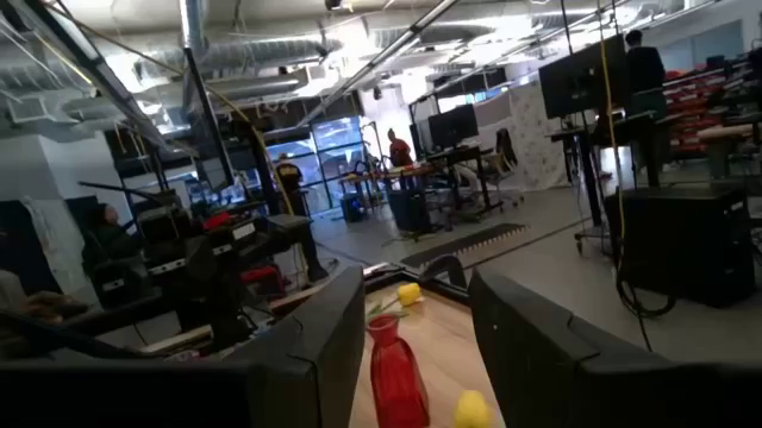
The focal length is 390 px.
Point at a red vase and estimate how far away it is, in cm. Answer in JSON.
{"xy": [400, 397], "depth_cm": 37.8}
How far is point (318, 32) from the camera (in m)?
4.42
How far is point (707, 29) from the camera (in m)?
4.53
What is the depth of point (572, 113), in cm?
275.6
